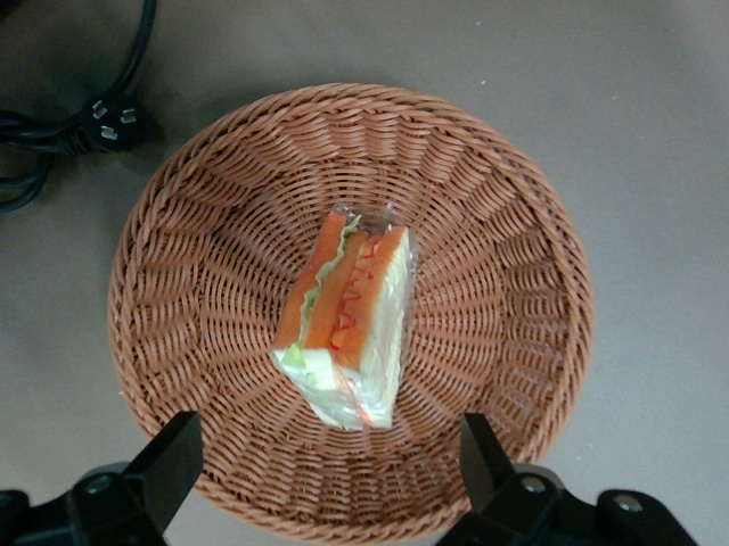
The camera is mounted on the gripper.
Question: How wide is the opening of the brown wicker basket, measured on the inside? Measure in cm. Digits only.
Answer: 27.2

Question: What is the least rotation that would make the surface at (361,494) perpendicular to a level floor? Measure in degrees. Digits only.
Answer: 30

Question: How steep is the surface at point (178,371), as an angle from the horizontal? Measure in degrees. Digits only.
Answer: 57

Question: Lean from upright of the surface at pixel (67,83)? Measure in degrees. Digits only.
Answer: 90

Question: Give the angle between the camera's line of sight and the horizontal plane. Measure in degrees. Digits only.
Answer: 79

